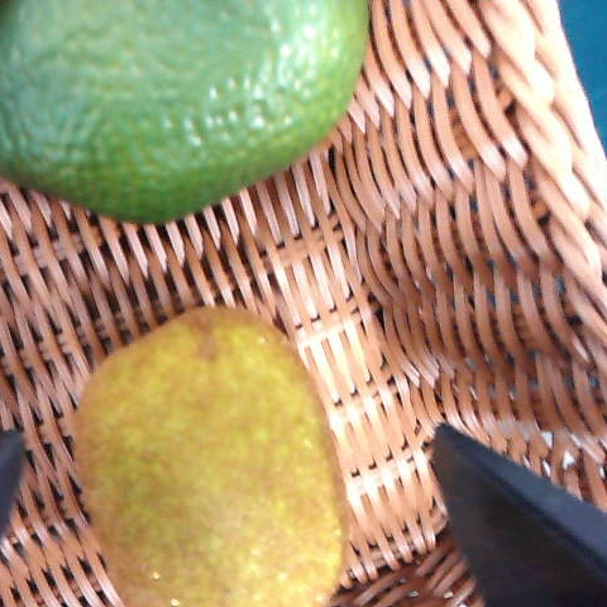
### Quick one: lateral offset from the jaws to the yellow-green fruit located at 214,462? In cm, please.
Around 0.4 cm to the left.

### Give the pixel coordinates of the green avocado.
163,95

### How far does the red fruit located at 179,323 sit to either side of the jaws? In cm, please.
I can't answer that: there isn't a red fruit in the photo.

